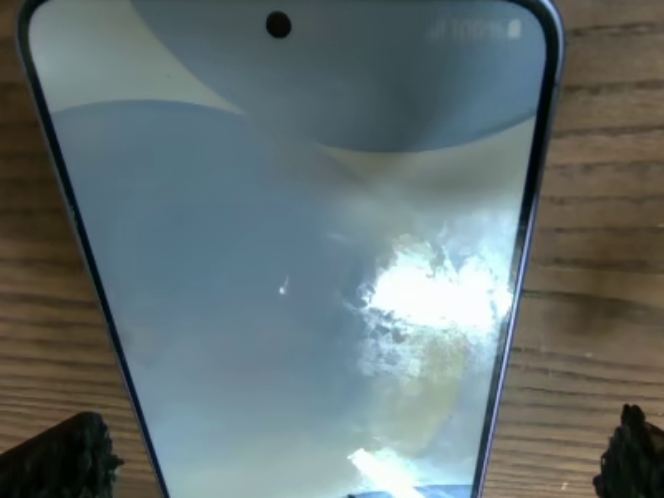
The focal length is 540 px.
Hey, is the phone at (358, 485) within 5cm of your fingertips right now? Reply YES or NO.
YES
